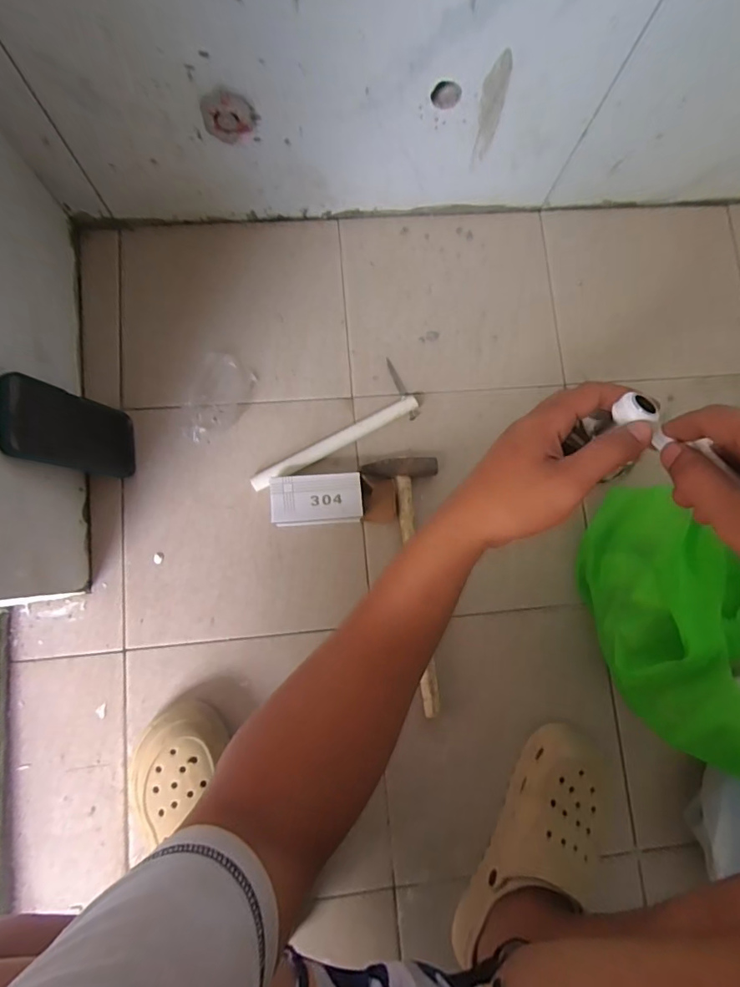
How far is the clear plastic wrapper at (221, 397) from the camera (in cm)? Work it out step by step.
Endpoints: (237, 359), (193, 441)
True size: about 12.0 cm
Apparent size = sqrt((237 - 193)^2 + (441 - 359)^2) = 93 px
Focal length: about 490 px
Depth = focal length * true size / apparent size = 490 * 12.0 / 93 = 63.2 cm
